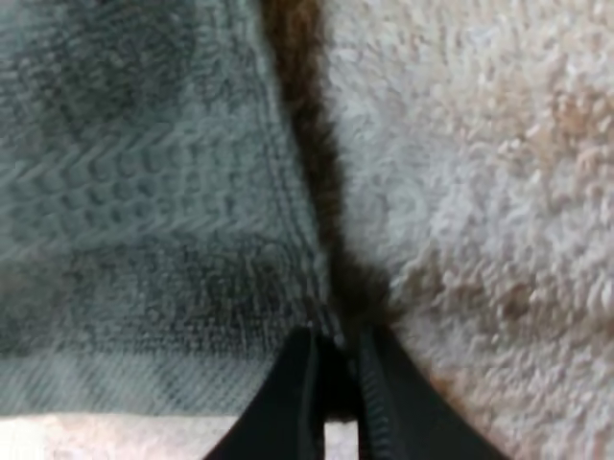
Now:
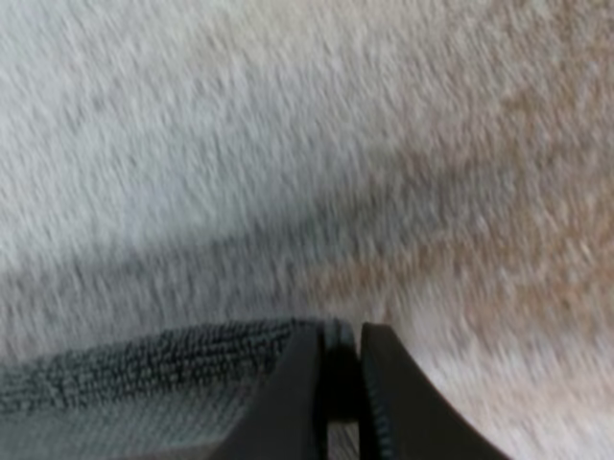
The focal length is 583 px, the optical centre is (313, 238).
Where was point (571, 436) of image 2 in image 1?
out of view
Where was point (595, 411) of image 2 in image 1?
out of view
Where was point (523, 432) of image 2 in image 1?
out of view
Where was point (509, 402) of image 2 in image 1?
out of view
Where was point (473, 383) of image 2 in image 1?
out of view
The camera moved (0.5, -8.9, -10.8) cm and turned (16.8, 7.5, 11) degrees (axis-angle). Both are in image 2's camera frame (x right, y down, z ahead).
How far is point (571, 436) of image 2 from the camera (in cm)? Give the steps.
Same point in image 1: out of view, so can't triangulate
Estimated depth ≈ 17.5 cm
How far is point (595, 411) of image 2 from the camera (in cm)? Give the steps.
Same point in image 1: out of view, so can't triangulate
Estimated depth ≈ 17.3 cm
